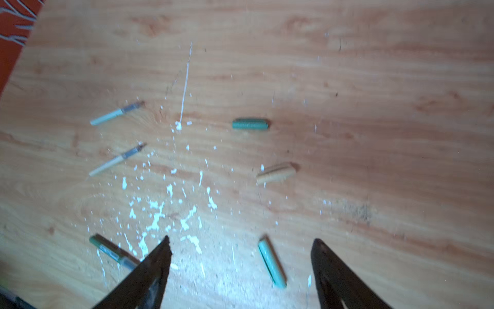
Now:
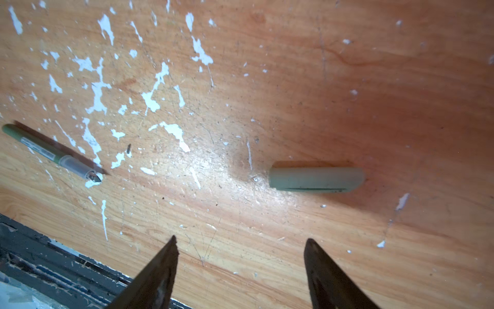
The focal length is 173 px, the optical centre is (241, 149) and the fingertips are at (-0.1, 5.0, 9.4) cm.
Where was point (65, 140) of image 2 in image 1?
[126, 246]
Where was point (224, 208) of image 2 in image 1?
[218, 292]
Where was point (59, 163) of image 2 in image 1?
[120, 262]
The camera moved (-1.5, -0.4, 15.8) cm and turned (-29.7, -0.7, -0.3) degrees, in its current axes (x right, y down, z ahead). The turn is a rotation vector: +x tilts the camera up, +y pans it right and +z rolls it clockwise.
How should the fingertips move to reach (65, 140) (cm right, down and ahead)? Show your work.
In image 1: (126, 246)
Lens distortion: small
Without the rotation = (126, 246) rotated by (29.7, 0.7, 0.3) degrees = (143, 147)
Disparity in x = 143 − 65 = 78 px
Pixels from centre = 143 − 241 = -98 px
Depth = (focal length × move right − pixels from centre × move ahead) ÷ disparity = (173 × (-1.5) − (-98) × 15.8) ÷ 78 = (-259.5 − (-1548.4)) ÷ 78 = 1288.9 ÷ 78 = 16.5 cm
Right of the camera = (x − centre x) × depth ÷ focal length = (65 − 241) × 16.5 ÷ 173 = -16.8 cm
Down from the camera = (y − centre y) × depth ÷ focal length = (140 − 149) × 16.5 ÷ 173 = -0.9 cm
From the fingertips = (right, down, depth) − fingertips = (-16.8, -0.9, 16.5) − (-0.1, 5.0, 9.4) = (-16.7, -5.9, 7.1) cm
Would the fingertips close on that exact spot? no
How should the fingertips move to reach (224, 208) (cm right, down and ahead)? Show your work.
In image 1: (218, 292)
Lens distortion: small, but non-square pixels can throw off triangulation
Depth by eye ≈ 14.7 cm
Right of the camera ≈ -1.5 cm
Down from the camera ≈ 4.6 cm
From the fingertips = (right, down, depth) − fingertips = (-1.5, 4.6, 14.7) − (-0.1, 5.0, 9.4) = (-1.4, -0.4, 5.3) cm
Would the fingertips close on that exact spot? no
